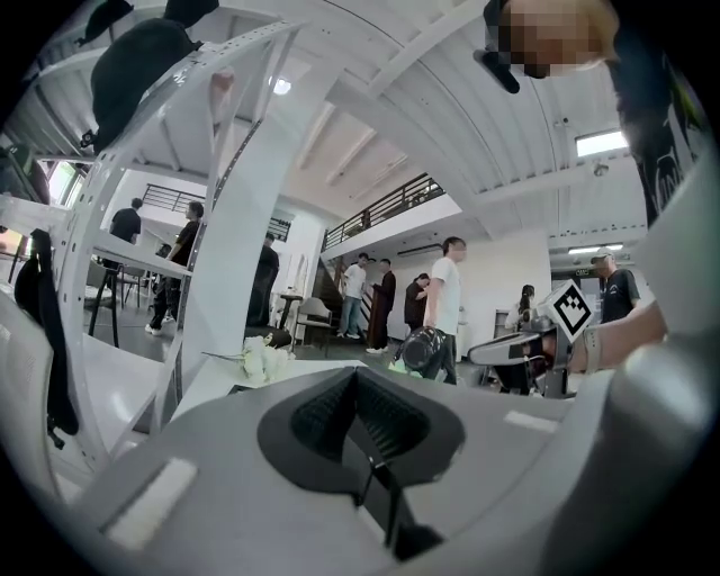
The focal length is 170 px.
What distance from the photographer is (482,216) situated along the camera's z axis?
2271 millimetres

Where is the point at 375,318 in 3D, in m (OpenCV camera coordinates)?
(0.354, 0.632, 3.148)

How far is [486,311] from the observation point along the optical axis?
107.25 inches

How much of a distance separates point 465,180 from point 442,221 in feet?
2.753

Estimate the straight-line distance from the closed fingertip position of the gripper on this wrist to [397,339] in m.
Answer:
4.361

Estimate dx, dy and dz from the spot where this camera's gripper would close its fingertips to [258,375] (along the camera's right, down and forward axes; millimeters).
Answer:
(-260, 177, 261)

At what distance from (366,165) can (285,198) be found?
120.10 inches

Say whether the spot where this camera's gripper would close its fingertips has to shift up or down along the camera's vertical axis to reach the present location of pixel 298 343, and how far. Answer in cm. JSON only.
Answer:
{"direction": "down", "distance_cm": 90.3}

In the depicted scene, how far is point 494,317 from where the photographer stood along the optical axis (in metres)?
2.577

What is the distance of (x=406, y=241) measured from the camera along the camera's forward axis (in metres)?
4.011

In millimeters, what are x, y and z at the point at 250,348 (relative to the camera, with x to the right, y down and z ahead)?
(-276, 163, 385)

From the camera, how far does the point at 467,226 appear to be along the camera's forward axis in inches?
113.82

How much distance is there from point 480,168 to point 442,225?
4.222ft

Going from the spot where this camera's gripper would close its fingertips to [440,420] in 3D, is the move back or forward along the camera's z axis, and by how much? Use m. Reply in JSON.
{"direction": "back", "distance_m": 0.064}

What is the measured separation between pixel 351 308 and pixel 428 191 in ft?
9.559

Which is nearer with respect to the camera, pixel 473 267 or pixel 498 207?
pixel 498 207

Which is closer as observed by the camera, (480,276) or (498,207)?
(498,207)

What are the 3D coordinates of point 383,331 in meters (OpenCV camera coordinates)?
(0.501, 0.862, 3.101)

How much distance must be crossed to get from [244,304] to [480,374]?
3.327 m

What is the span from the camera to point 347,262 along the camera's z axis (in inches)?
207.45

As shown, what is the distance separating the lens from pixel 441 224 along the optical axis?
2745 millimetres

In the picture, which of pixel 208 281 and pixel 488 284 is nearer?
pixel 208 281

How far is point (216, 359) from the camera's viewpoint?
41.8 cm

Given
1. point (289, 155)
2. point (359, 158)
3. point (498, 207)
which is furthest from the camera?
point (359, 158)

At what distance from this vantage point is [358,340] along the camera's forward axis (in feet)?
11.175

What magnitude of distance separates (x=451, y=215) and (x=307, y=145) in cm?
518.9

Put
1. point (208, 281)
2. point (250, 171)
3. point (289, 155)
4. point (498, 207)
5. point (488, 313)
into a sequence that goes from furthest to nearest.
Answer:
point (488, 313), point (498, 207), point (289, 155), point (250, 171), point (208, 281)
